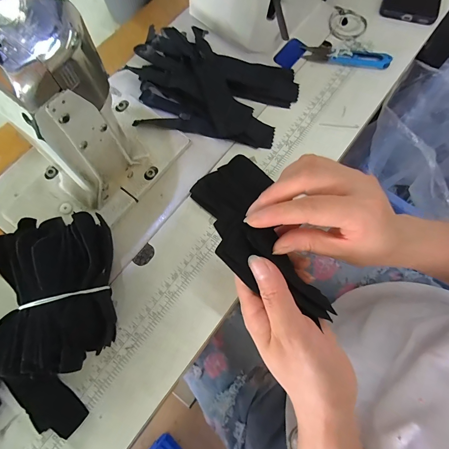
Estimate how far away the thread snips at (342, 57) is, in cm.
38.4
